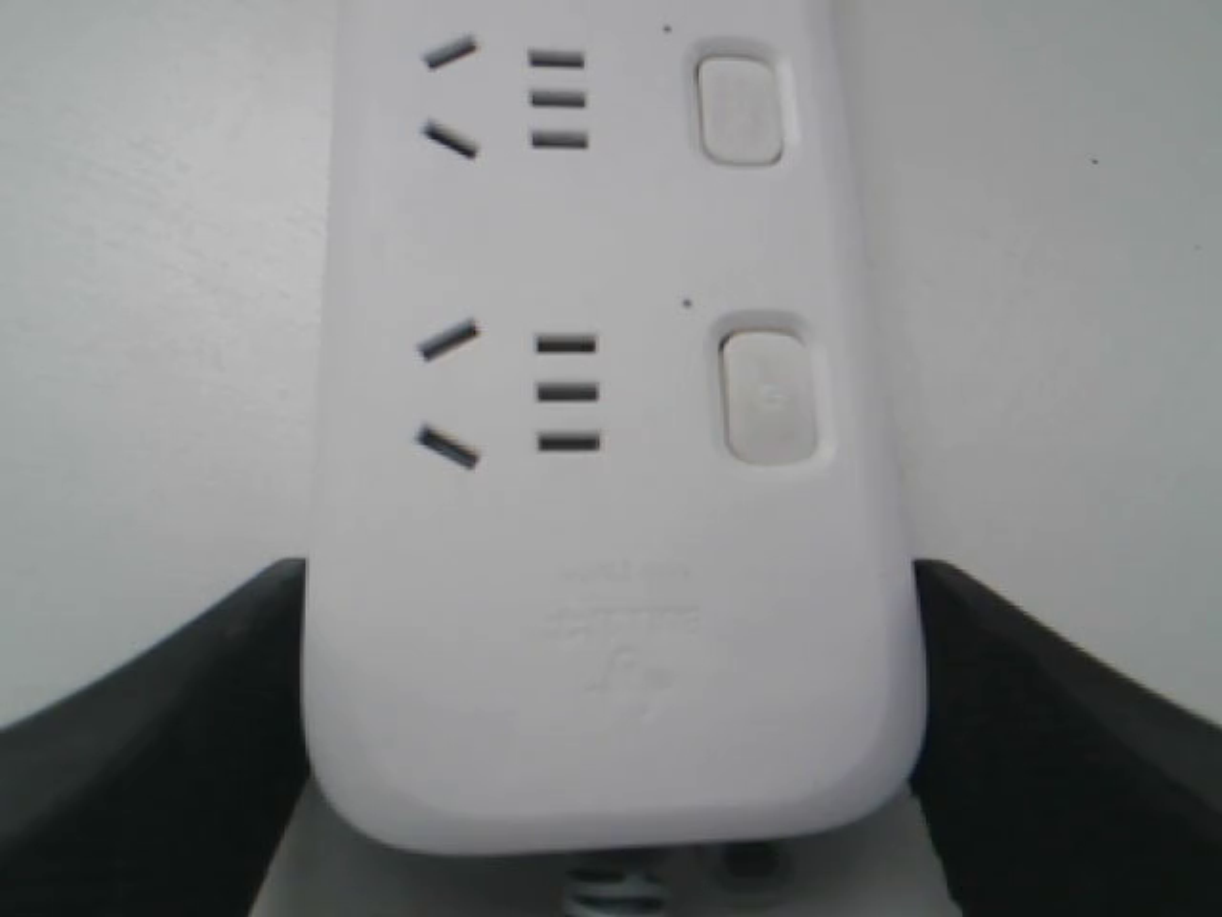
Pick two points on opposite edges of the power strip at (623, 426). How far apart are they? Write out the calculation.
Physical span ≈ 6.7 cm
Opposite edges: (321, 426), (884, 426)
Span in the image = 884 − 321 = 563 px
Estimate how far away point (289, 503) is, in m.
0.134
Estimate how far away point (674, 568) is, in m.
0.103
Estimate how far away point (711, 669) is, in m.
0.100
